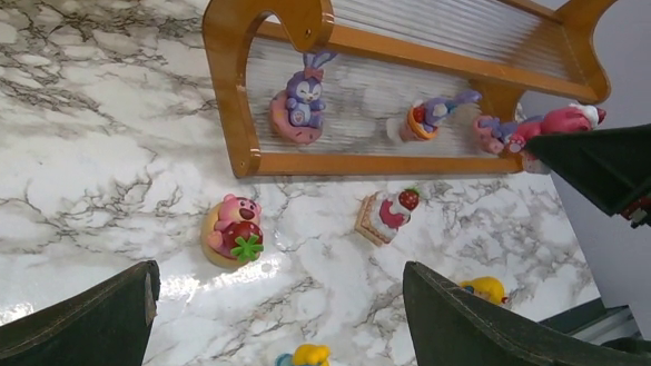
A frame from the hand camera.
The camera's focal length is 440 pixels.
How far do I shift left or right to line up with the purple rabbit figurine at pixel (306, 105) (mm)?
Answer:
Right: 15 millimetres.
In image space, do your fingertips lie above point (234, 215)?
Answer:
No.
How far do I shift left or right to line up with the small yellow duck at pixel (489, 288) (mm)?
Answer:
Right: 225 millimetres.
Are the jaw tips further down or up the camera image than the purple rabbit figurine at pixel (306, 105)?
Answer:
Down.
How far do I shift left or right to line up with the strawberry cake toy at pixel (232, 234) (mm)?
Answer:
Left: 47 millimetres.
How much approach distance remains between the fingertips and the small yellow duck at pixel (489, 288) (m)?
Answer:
0.174 metres.
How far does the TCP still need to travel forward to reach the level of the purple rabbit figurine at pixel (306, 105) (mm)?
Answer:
289 millimetres.
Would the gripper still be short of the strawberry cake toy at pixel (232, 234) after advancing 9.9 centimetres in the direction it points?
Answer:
Yes.
